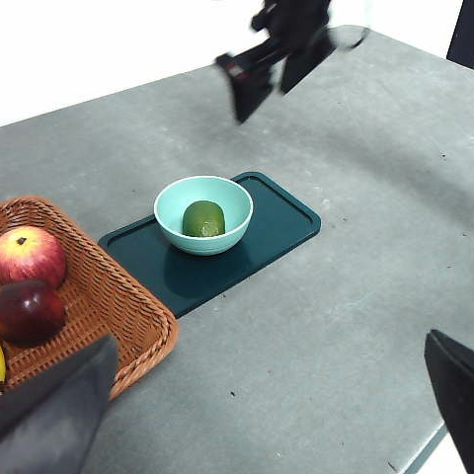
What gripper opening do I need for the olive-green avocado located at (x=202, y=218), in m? Roughly 0.05 meters.
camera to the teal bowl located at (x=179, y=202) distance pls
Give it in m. 0.58 meters from the camera.
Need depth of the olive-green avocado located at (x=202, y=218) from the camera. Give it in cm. Roughly 55 centimeters.
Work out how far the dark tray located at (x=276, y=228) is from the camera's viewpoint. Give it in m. It's roughly 0.61 meters from the lens.
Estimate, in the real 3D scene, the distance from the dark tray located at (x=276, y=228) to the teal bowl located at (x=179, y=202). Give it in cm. Around 13 centimeters.
